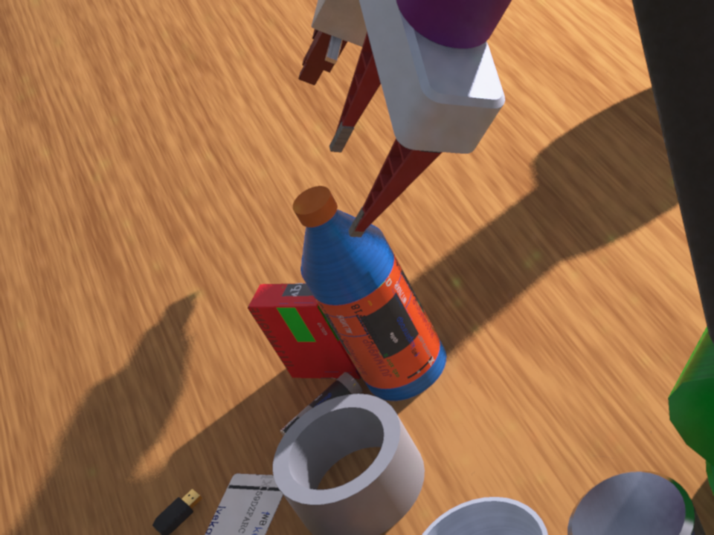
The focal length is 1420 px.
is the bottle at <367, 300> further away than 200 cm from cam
No.
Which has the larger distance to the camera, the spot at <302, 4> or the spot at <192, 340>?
spot at <302, 4>
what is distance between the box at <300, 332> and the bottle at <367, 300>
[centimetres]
10.3
